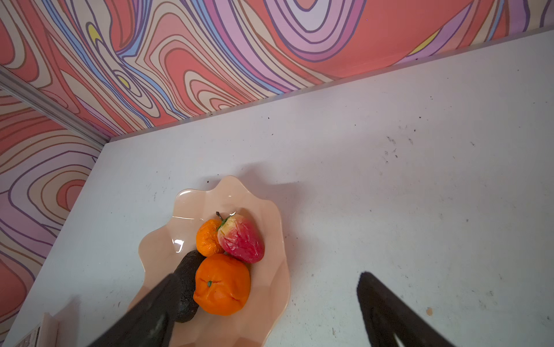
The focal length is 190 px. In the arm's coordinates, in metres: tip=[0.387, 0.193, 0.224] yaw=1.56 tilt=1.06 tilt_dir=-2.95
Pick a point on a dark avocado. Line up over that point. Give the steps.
Dark avocado: at (185, 271)
Where the gripper would land: (318, 295)
Gap right in the image ~ -0.180 m
Gap up in the image ~ 0.030 m
Image right, in the arm's axes = (cos(yaw), sin(yaw)) = (cos(1.56), sin(1.56)) = (0.011, 1.000)
Image up, in the arm's axes = (-sin(yaw), cos(yaw)) = (-1.000, 0.011)
Move = gap right * image right + gap up * image up = -0.180 * (0.011, 1.000) + 0.030 * (-1.000, 0.011) = (-0.032, -0.180) m
Goal = tip + move = (0.387, 0.193) + (-0.032, -0.180) = (0.355, 0.013) m
Distance to move = sqrt((-0.032)**2 + (-0.180)**2) = 0.183 m
Lined up before moving (within 0.02 m)? 0.183 >= 0.02, so no
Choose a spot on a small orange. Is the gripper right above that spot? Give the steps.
Small orange: at (222, 293)
Where the gripper would land: (318, 295)
Gap right in the image ~ -0.109 m
Gap up in the image ~ 0.003 m
Image right, in the arm's axes = (cos(yaw), sin(yaw)) = (cos(1.56), sin(1.56)) = (0.011, 1.000)
Image up, in the arm's axes = (-sin(yaw), cos(yaw)) = (-1.000, 0.011)
Move = gap right * image right + gap up * image up = -0.109 * (0.011, 1.000) + 0.003 * (-1.000, 0.011) = (-0.004, -0.109) m
Goal = tip + move = (0.387, 0.193) + (-0.004, -0.109) = (0.383, 0.084) m
Distance to move = sqrt((-0.004)**2 + (-0.109)**2) = 0.109 m
Lined up (within 0.02 m)? 0.109 >= 0.02, so no
